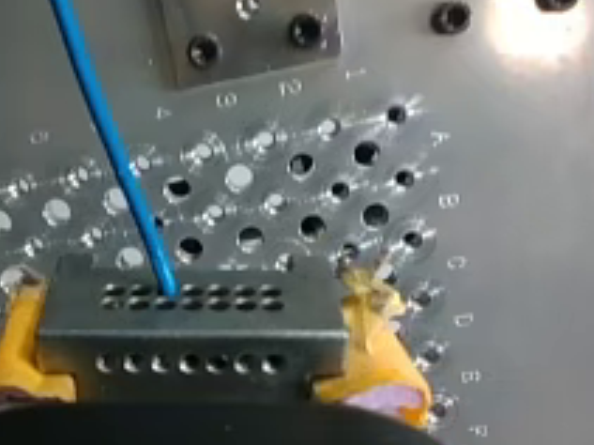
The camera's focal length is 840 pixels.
From where this photo was taken, how far away is the grey connector @ (x=187, y=302)? Tell me briefly. -> Roughly 123 millimetres.
Work out how far the surface at (x=52, y=435) is from the camera's viewpoint. Tell me briefly. -> It's about 81 millimetres away.
I'm wondering how far the grey connector @ (x=187, y=302) is from the surface at (x=268, y=1). Tell me briefly. -> 151 millimetres or so.
Of the surface at (x=268, y=378) and the surface at (x=122, y=49), which one is farther from the camera? Tell me briefly. -> Farther: the surface at (x=122, y=49)
If you measured from the camera, would the surface at (x=209, y=35) or the surface at (x=525, y=398) be closer? Tell me briefly. -> I'd say the surface at (x=209, y=35).
Camera distance of the surface at (x=119, y=412)? Tell me briefly. -> Estimated at 85 millimetres.
Find the distance between the surface at (x=268, y=1) and the camera. Tell me briefly. -> Around 253 millimetres.
